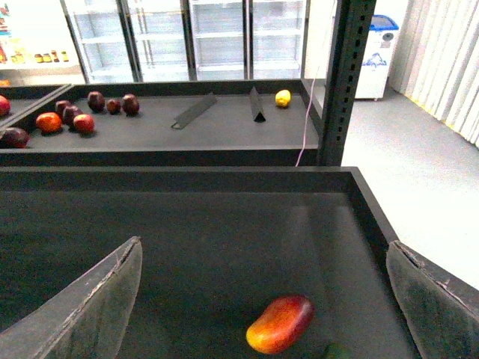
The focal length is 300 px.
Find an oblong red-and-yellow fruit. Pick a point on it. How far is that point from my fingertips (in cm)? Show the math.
Where the fingertips would meet: at (263, 250), depth: about 10.0 cm
Oblong red-and-yellow fruit: at (283, 321), depth: about 45.9 cm
Forward = object depth - fingertip depth = 45.9 - 10.0 = 35.9 cm
Right of the fingertips: about 5.9 cm
Down from the fingertips: about 19.3 cm
Total distance = sqrt(forward^2 + right^2 + down^2) = sqrt(35.9^2 + 5.9^2 + 19.3^2) = 41.2 cm
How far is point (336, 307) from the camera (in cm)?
52.7
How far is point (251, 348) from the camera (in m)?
0.47
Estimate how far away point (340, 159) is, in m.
0.82
